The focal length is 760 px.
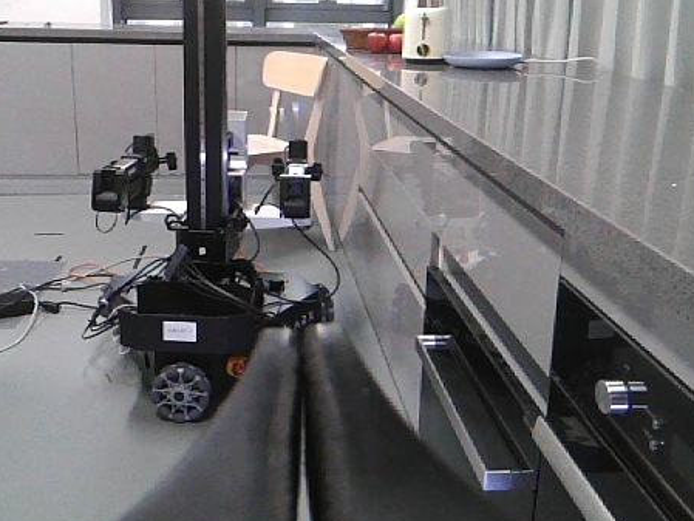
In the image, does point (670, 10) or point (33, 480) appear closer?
point (33, 480)

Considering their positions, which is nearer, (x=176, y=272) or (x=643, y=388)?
(x=643, y=388)

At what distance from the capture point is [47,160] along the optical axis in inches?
151.12

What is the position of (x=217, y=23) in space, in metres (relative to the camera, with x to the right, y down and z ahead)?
(-0.338, -0.617, 1.931)

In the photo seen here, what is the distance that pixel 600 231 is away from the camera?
2.470ft

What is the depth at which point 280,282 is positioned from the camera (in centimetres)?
240.6

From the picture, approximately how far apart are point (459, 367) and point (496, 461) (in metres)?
0.27

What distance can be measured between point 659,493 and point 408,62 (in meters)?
1.70

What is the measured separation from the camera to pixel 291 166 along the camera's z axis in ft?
7.16

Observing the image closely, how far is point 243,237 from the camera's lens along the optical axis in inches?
97.82

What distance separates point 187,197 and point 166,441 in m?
0.63

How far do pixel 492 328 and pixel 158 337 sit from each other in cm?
103.1

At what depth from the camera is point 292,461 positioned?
0.09 metres

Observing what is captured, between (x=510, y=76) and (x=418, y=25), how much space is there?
397 millimetres

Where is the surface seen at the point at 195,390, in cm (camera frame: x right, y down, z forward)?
(-37.8, 32.3, 192.5)

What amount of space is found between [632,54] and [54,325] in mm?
1850

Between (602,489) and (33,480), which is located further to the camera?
(33,480)

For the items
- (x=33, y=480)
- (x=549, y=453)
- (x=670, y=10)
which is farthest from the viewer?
(x=670, y=10)

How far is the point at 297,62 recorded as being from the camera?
302.4cm

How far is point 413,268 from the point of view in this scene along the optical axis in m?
1.65

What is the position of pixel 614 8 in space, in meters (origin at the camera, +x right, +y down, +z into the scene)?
(0.716, -0.677, 2.050)

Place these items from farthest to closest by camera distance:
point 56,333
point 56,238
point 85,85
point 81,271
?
point 85,85 → point 56,238 → point 81,271 → point 56,333

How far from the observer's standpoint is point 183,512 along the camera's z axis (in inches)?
2.79
